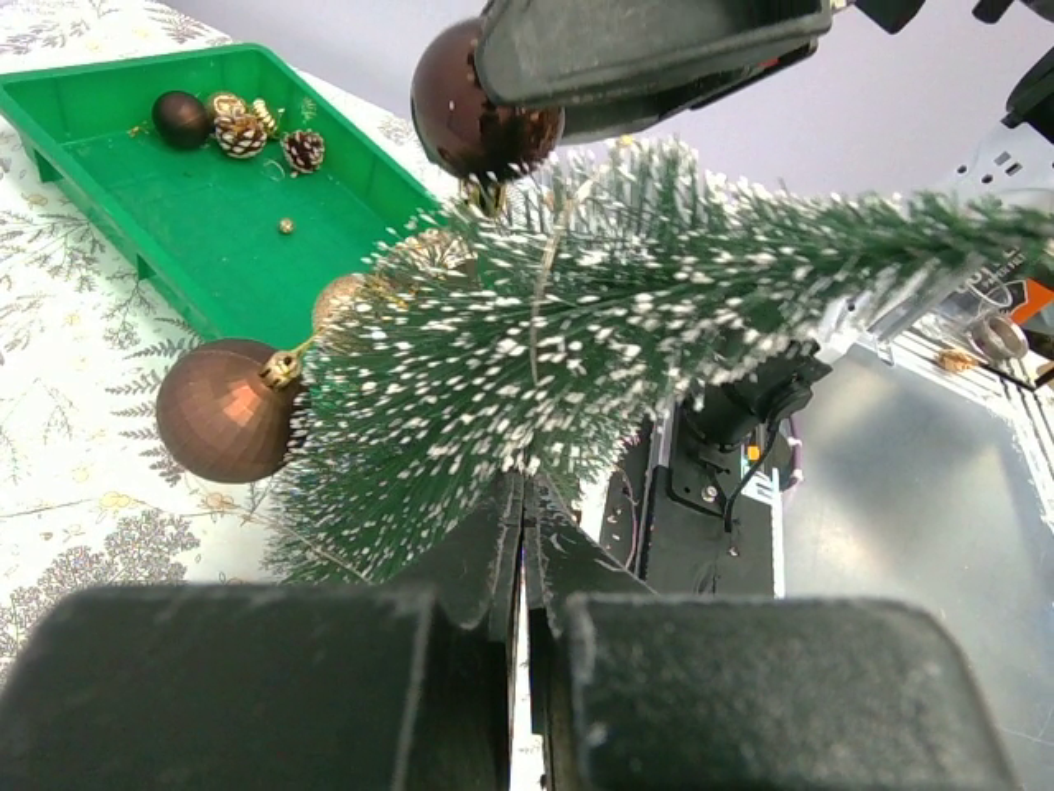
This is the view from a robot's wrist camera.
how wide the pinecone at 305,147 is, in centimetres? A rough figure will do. For the pinecone at 305,147, the width is 4 cm.
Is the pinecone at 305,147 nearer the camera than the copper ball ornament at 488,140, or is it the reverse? The pinecone at 305,147 and the copper ball ornament at 488,140 differ in depth, and the closer of them is the copper ball ornament.
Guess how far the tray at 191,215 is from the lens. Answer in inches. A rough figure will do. The depth of the tray at 191,215 is 22 in.
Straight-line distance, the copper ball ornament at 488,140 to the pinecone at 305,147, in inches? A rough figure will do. Measured point to point, the copper ball ornament at 488,140 and the pinecone at 305,147 are 21 in apart.
